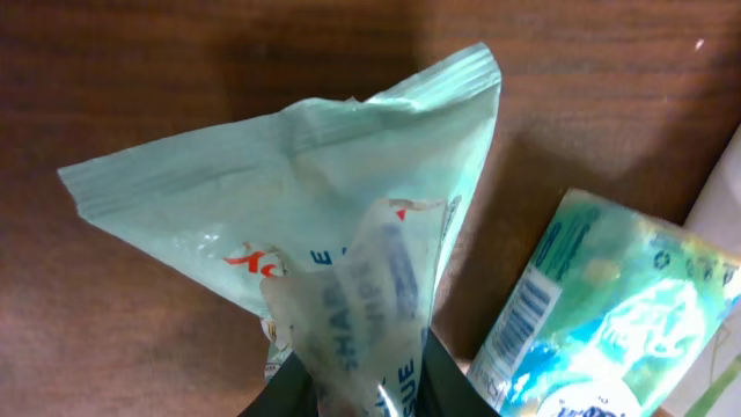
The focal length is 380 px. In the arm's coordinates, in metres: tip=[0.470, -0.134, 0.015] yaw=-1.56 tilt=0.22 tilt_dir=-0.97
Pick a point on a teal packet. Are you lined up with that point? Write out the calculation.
Teal packet: pixel (623, 299)
Going straight down, the gripper lands at: (355, 294)
Error right in the picture: about 0.066 m
Error up in the picture: about 0.010 m
Picture right, in the arm's axes = (cos(yaw), sin(yaw)) = (cos(-1.56), sin(-1.56)) = (0.011, -1.000)
Picture up, in the arm's axes = (-sin(yaw), cos(yaw)) = (1.000, 0.011)
Move = error right * picture right + error up * picture up = 0.066 * (0.011, -1.000) + 0.010 * (1.000, 0.011) = (0.011, -0.066) m
Target = tip + move = (0.470, -0.134) + (0.011, -0.066) = (0.481, -0.200) m
Distance to move = sqrt(0.011^2 + (-0.066)^2) = 0.067 m
Lined up (within 0.02 m)? 0.067 >= 0.02, so no
